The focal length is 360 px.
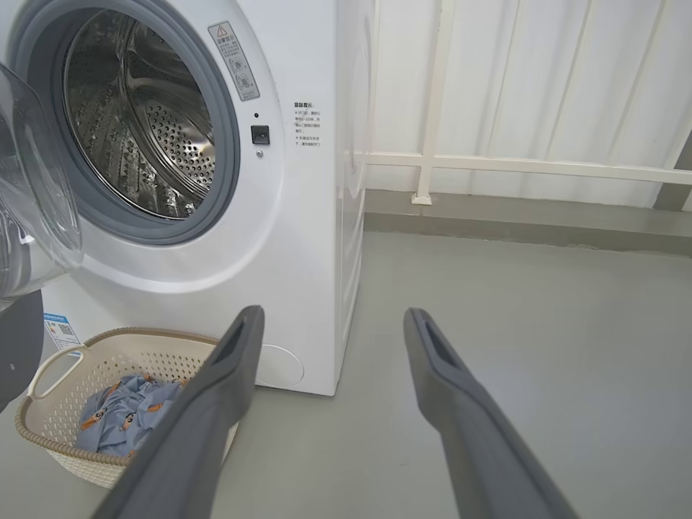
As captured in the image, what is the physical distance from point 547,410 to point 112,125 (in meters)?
0.877

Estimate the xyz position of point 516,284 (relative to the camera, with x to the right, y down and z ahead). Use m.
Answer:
(0.441, 0.064, 0.958)

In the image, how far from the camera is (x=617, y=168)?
109.5cm

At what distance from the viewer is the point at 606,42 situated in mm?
982

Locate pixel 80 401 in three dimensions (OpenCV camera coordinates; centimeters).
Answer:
(-42.0, 22.6, 53.0)

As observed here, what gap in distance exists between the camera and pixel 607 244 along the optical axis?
3.691 feet

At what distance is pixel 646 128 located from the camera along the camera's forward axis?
3.504ft

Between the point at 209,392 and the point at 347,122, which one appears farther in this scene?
the point at 347,122

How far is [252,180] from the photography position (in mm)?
440

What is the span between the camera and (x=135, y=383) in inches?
22.59

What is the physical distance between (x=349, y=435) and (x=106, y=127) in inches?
25.14

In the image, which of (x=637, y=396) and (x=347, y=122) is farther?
(x=637, y=396)

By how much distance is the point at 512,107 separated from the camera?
43.31 inches

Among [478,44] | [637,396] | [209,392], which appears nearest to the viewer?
[209,392]

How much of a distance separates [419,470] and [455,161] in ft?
2.982

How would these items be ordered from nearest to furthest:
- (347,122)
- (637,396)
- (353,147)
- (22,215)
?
(22,215) → (347,122) → (353,147) → (637,396)

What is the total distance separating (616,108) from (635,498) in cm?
102.5

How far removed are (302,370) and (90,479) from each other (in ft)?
1.068

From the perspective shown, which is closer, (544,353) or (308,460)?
(308,460)

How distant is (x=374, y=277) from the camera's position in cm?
96.9

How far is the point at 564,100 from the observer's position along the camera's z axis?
3.450ft

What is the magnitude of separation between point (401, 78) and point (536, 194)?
2.034ft

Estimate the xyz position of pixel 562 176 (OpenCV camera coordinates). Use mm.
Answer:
(726, -281, 1239)
